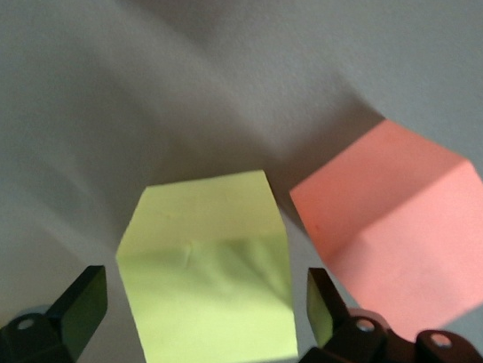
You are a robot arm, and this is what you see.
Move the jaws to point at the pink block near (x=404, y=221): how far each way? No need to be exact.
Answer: Right 0.07 metres / up 0.04 metres
